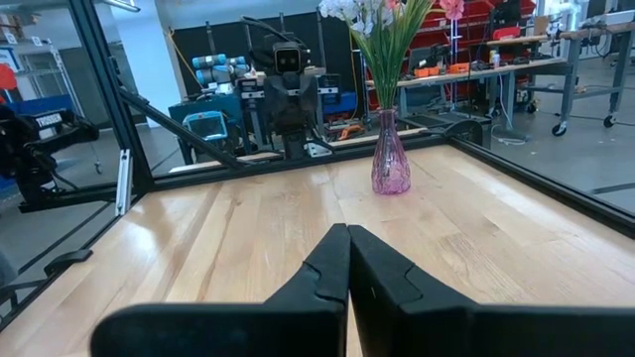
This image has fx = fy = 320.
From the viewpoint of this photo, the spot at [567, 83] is 313.8cm away.
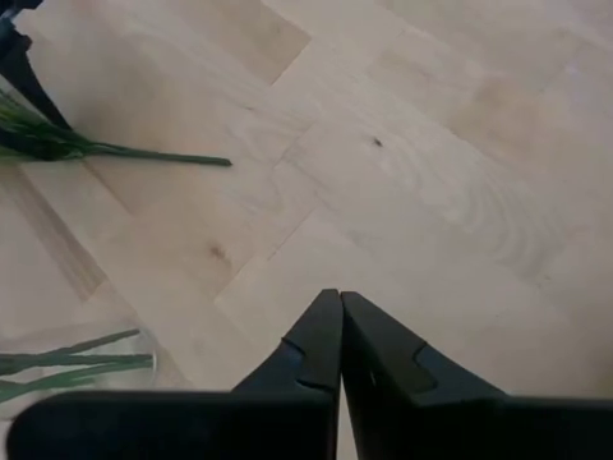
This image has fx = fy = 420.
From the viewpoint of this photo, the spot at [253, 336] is 27.2cm away.
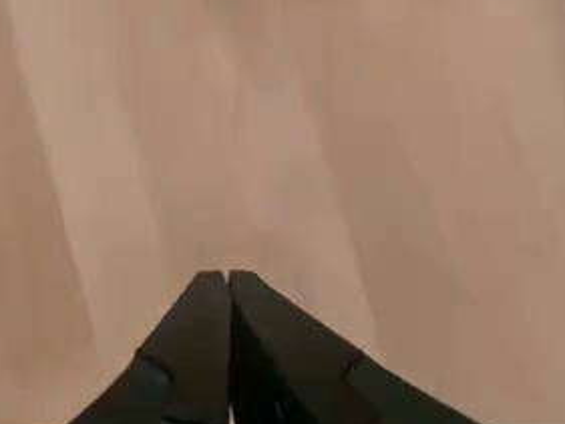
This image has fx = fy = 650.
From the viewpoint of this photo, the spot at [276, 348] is 7.9cm away.
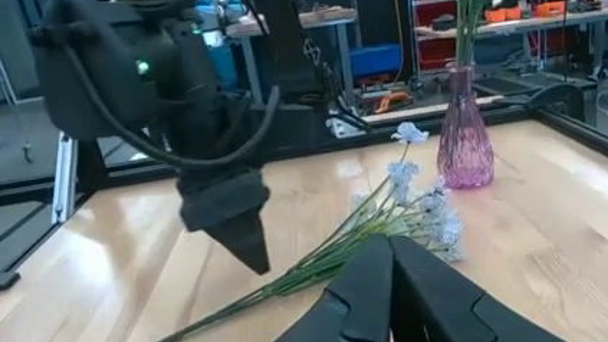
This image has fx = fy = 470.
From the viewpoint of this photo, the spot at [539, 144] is 63.7cm away.
